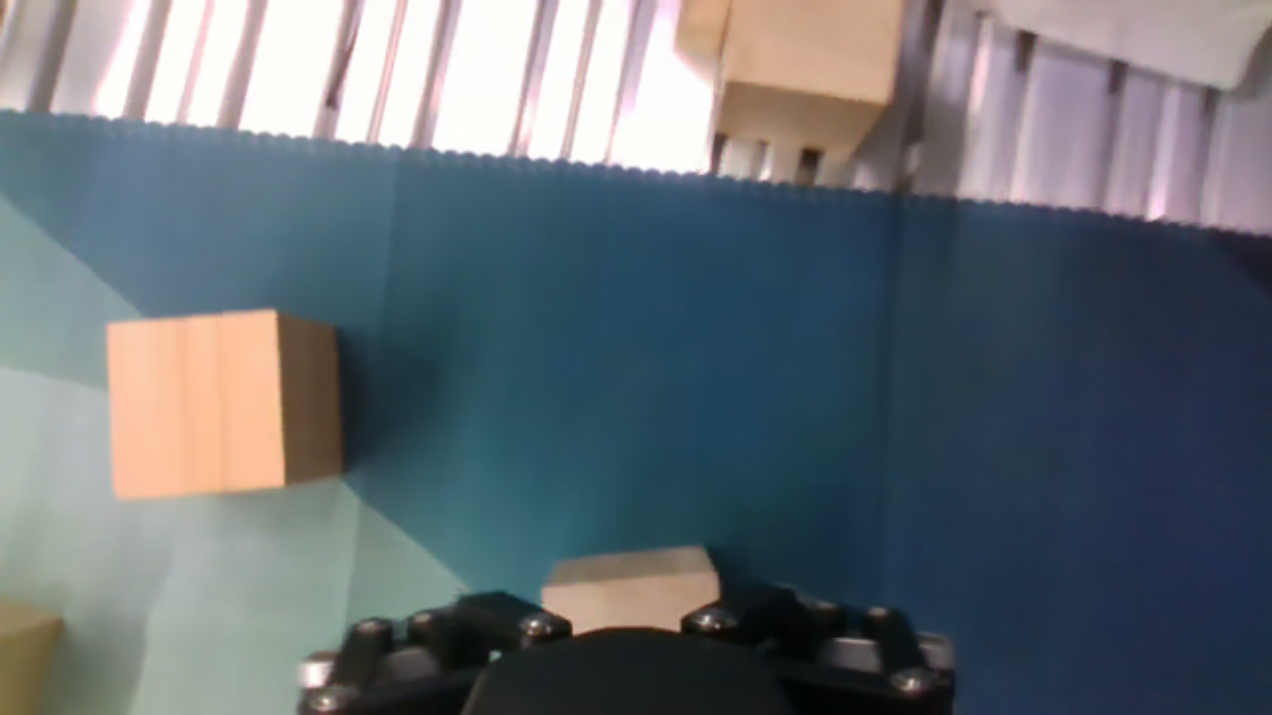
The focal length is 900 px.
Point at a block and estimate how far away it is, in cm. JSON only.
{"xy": [223, 378], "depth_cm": 30.4}
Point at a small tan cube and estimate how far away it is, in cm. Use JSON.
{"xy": [28, 626], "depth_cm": 34.0}
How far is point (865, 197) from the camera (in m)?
0.373
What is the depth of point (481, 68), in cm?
37.7
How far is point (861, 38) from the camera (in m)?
0.317
